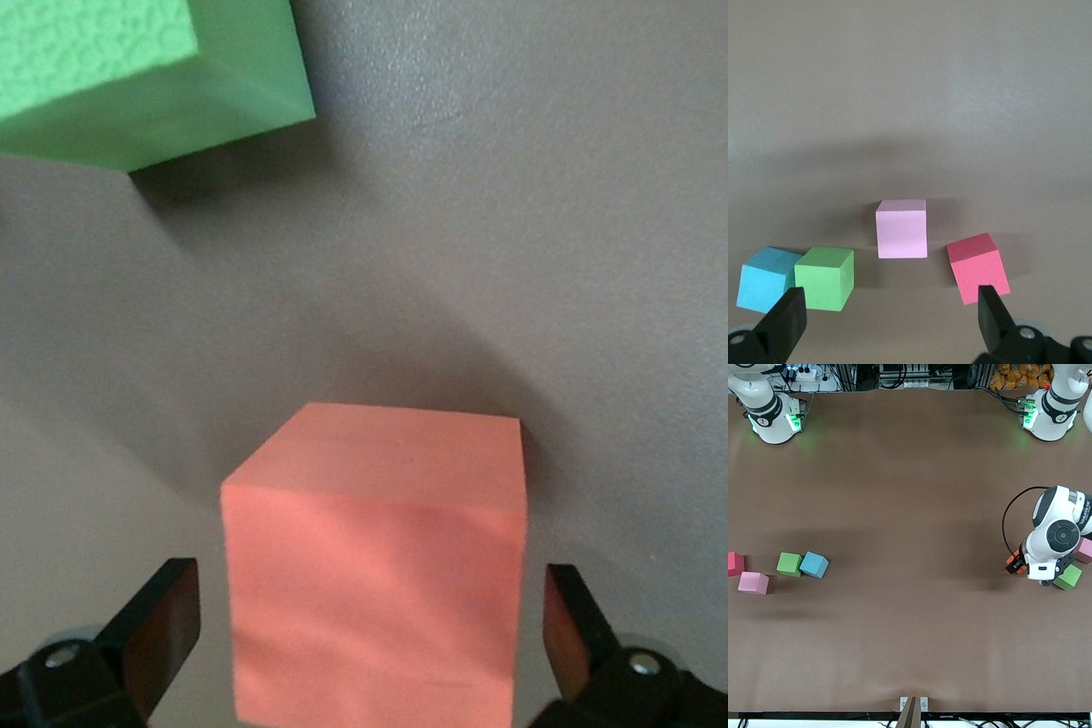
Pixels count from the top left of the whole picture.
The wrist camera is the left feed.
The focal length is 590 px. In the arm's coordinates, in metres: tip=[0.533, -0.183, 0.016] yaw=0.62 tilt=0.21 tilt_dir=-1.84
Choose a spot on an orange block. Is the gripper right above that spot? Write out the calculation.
Orange block: at (376, 583)
Going straight down, the gripper lands at: (372, 592)
Error right in the picture ~ 0.012 m
Error up in the picture ~ 0.030 m
Picture right, in the arm's axes = (cos(yaw), sin(yaw)) = (cos(0.62), sin(0.62)) = (0.814, 0.581)
Picture up, in the arm's axes = (-sin(yaw), cos(yaw)) = (-0.581, 0.814)
Move = error right * picture right + error up * picture up = 0.012 * (0.814, 0.581) + 0.030 * (-0.581, 0.814) = (-0.008, 0.031) m
Goal = tip + move = (0.533, -0.183) + (-0.008, 0.031) = (0.525, -0.152) m
Length of the move = sqrt((-0.008)**2 + 0.031**2) = 0.032 m
Lined up (within 0.02 m)? 0.032 >= 0.02, so no
